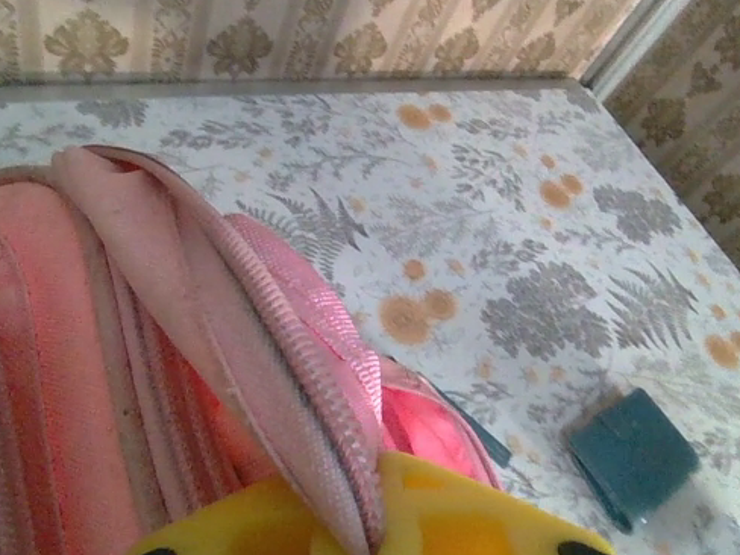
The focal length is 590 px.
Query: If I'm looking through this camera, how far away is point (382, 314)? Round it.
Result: 49 centimetres
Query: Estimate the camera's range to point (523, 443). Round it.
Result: 47 centimetres
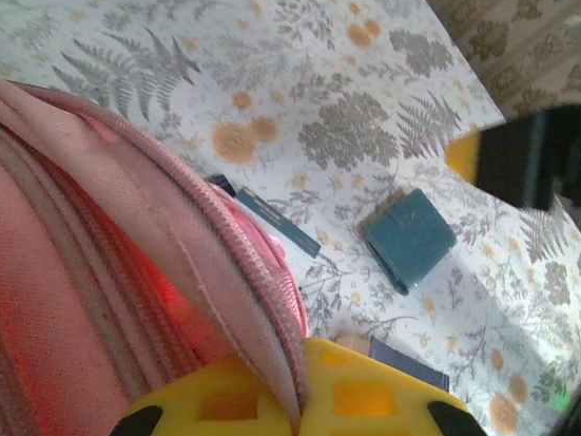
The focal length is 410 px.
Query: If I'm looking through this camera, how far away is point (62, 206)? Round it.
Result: 10 centimetres
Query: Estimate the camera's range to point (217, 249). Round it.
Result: 8 centimetres
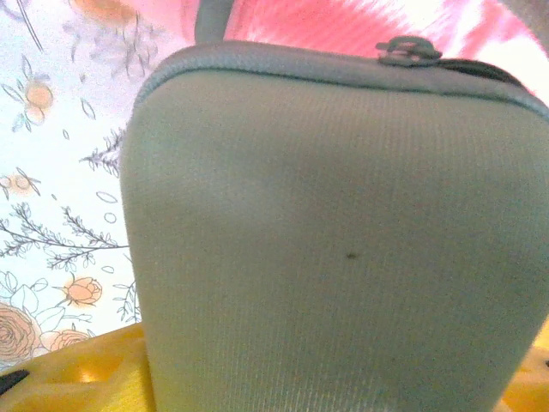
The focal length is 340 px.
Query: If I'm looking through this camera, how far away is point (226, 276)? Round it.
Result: 5 centimetres
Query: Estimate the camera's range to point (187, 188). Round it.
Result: 5 centimetres
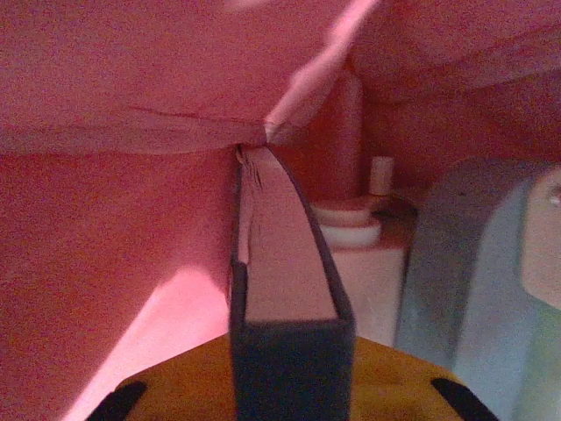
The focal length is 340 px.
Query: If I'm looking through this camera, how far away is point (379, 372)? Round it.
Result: 7 centimetres
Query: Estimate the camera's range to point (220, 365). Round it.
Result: 7 centimetres
